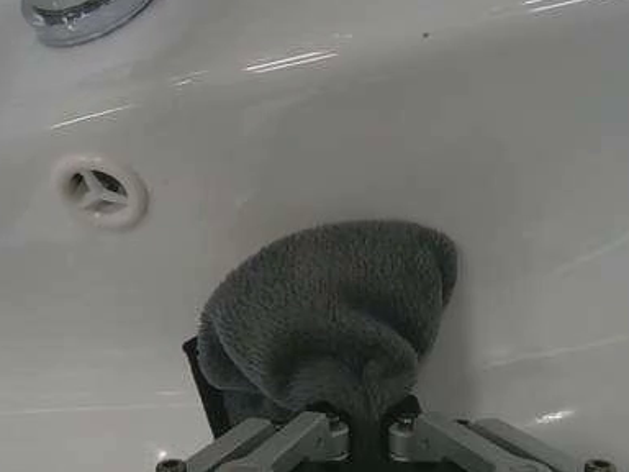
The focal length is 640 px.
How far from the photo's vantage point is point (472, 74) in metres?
0.165

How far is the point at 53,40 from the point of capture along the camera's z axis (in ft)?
0.642

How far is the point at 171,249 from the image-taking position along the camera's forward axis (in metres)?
0.214

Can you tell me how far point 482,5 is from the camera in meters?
0.144

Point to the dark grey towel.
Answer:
(326, 320)

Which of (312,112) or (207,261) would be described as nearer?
(312,112)

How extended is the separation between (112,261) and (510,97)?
0.139 meters

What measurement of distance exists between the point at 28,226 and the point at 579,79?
0.175 metres

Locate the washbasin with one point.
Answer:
(603, 107)

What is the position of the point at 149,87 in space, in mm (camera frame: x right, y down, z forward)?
(-44, -40, 174)

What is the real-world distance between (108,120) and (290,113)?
5.1cm

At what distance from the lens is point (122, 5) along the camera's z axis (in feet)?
0.625

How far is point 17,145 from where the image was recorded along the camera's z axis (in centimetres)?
18.5

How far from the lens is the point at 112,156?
7.19 inches

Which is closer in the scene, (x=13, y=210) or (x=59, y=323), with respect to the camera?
(x=13, y=210)

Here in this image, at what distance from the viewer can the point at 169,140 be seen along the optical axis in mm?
179

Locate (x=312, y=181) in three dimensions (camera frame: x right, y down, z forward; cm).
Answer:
(-0.1, -1.6, 19.4)

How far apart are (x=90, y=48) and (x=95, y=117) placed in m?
0.024

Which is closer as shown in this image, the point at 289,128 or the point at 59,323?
the point at 289,128
